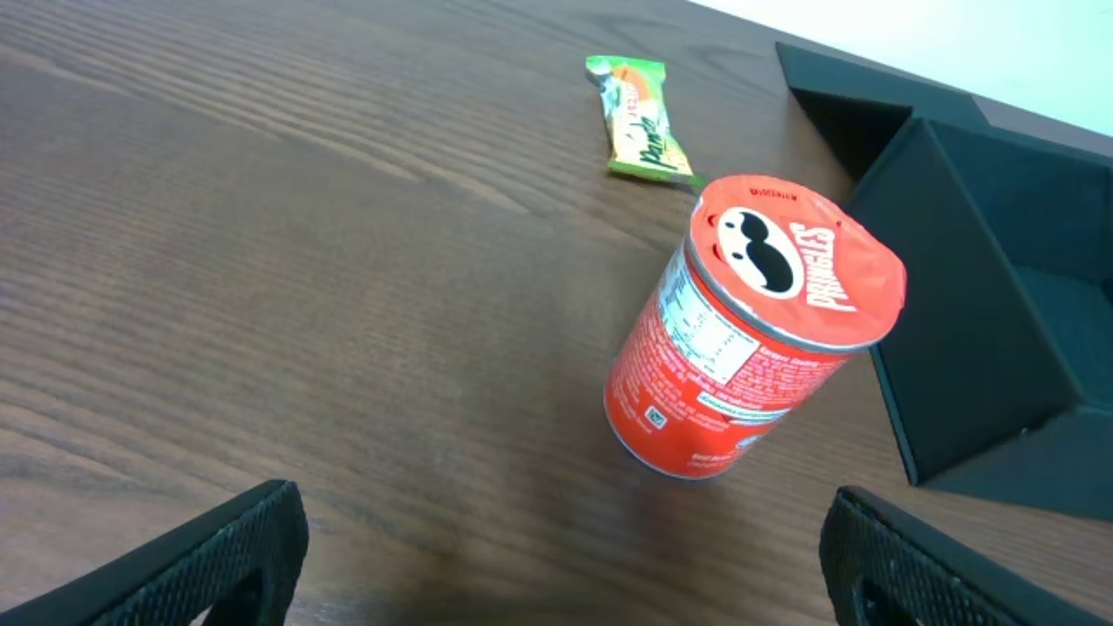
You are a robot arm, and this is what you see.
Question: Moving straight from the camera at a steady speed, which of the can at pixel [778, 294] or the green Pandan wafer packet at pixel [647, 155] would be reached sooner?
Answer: the can

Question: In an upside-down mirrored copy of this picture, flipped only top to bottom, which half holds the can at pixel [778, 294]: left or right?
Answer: right

